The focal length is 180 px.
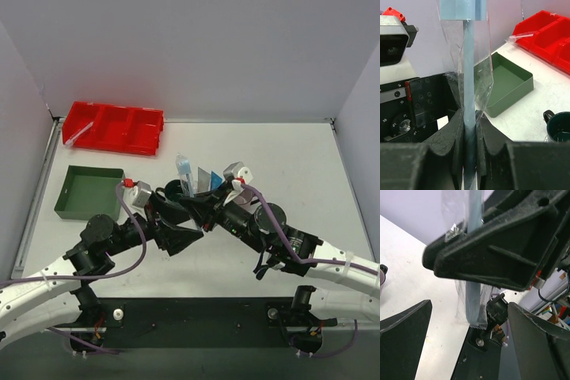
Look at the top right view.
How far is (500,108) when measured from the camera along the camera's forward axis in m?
0.554

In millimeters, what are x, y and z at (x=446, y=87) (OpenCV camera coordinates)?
(-31, -9, 195)

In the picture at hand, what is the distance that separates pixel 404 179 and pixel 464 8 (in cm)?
8.3

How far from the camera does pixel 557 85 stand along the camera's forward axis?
57.8 centimetres

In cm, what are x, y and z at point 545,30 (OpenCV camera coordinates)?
(26.3, -24.2, 66.7)

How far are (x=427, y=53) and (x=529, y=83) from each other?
1.323ft

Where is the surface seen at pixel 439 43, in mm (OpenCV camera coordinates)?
(-139, -203, 711)

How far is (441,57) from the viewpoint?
743 mm

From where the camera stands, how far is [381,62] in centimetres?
16.7

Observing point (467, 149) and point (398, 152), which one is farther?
point (467, 149)

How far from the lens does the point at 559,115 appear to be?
41.0cm

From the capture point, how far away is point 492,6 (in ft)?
2.497

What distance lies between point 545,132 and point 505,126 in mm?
111

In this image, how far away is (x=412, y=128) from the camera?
7.22 inches

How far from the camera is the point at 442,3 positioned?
0.091m

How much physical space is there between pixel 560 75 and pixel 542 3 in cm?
34.9

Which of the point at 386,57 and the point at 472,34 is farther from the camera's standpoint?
the point at 386,57

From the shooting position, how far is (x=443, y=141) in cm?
8.3

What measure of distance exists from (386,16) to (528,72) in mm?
492

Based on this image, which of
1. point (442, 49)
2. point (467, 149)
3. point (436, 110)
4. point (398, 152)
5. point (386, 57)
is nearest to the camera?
point (398, 152)

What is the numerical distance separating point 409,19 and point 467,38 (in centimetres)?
60.2

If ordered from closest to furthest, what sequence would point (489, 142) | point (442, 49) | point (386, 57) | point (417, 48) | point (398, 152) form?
point (398, 152), point (489, 142), point (386, 57), point (417, 48), point (442, 49)

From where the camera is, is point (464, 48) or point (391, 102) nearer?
point (464, 48)
